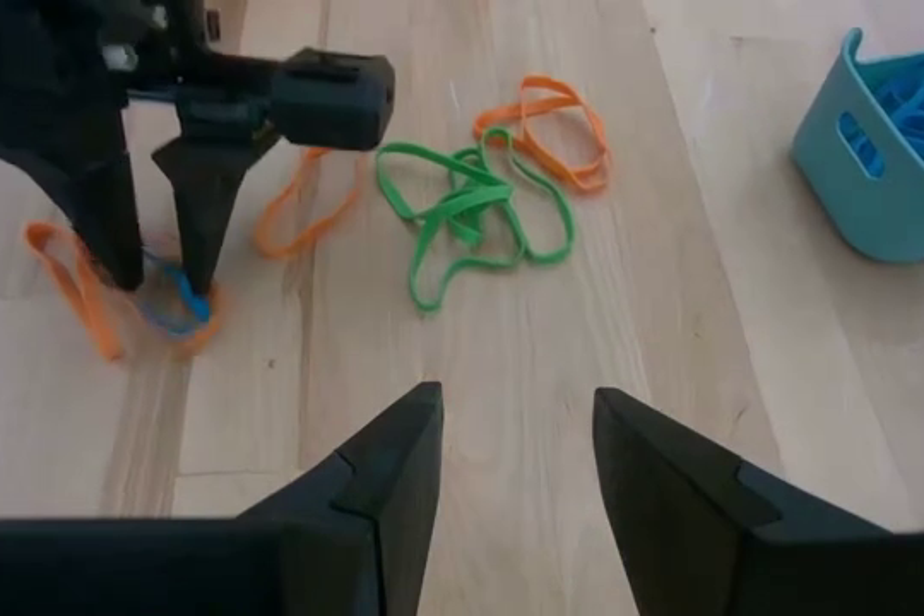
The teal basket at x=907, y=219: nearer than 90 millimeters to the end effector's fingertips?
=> no
